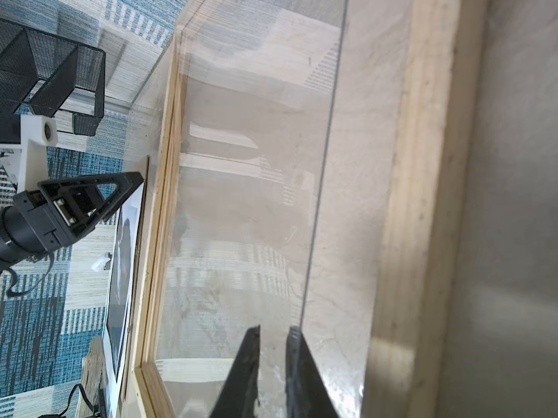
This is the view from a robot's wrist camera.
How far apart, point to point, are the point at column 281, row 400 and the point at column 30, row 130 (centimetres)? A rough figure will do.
35 cm.

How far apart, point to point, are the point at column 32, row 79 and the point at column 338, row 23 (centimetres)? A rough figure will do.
80 cm.

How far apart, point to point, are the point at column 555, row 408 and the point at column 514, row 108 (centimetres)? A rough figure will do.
7 cm.

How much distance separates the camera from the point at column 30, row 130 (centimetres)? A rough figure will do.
27 cm.

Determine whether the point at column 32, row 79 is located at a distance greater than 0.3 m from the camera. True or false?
True.

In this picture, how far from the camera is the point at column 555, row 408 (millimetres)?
67 mm.

